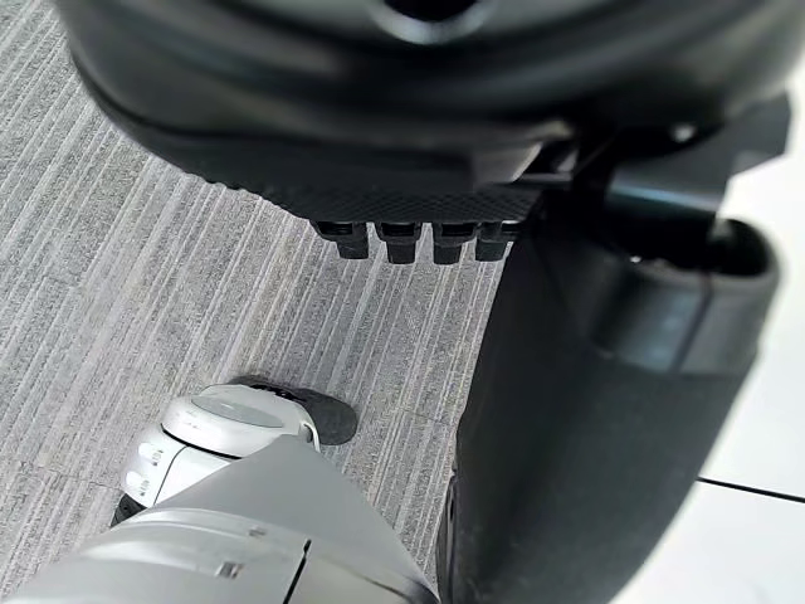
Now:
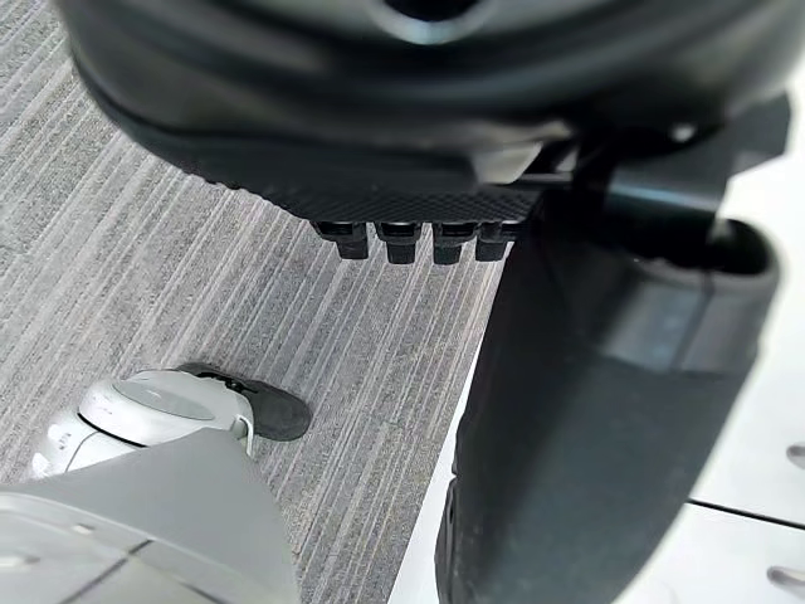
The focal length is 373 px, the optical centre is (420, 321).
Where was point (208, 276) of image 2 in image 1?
[248, 291]
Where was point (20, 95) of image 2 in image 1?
[54, 132]
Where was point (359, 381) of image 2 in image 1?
[400, 382]
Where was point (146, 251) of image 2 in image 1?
[188, 272]
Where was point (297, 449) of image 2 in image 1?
[347, 452]
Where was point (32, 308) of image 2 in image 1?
[89, 337]
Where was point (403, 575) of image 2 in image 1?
hidden
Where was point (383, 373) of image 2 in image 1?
[423, 371]
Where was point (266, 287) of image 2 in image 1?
[303, 296]
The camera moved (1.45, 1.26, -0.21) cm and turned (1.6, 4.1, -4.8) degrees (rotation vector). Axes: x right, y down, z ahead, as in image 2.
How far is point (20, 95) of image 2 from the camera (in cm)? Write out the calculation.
Same point in image 1: (54, 132)
Lens distortion: too large to triangulate
Depth ≈ 49.9 cm
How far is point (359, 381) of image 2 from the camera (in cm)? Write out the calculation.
Same point in image 1: (400, 382)
Lens distortion: small
Corrected for the turn = (400, 382) rotated by (-1.6, -4.1, 4.8) degrees = (367, 390)
Shift in y = 390 - 381 = 9 px, too small to triangulate
Depth ≈ 59.2 cm
